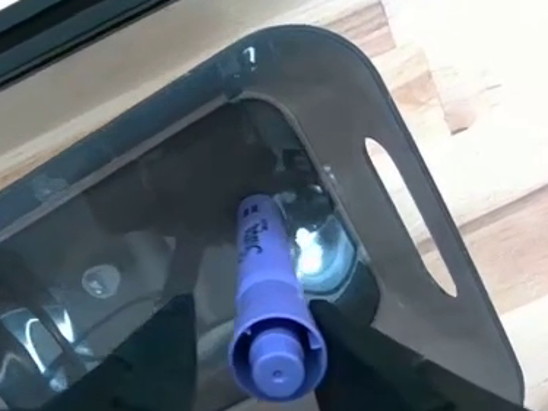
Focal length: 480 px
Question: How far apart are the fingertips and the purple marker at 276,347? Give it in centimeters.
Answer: 3.0 cm

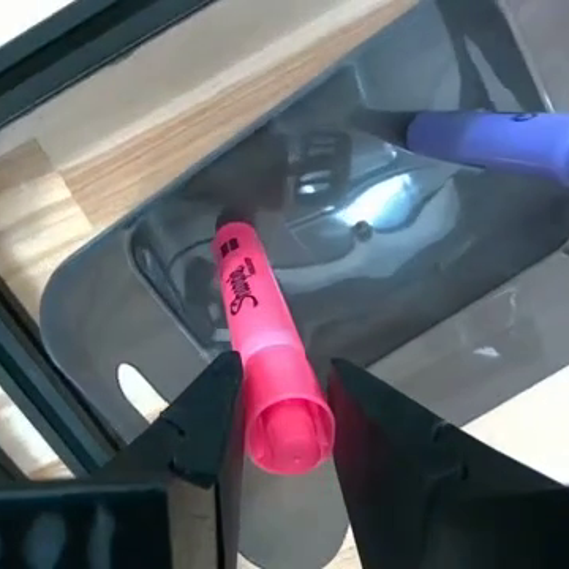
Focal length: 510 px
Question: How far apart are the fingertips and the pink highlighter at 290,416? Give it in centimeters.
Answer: 1.4 cm

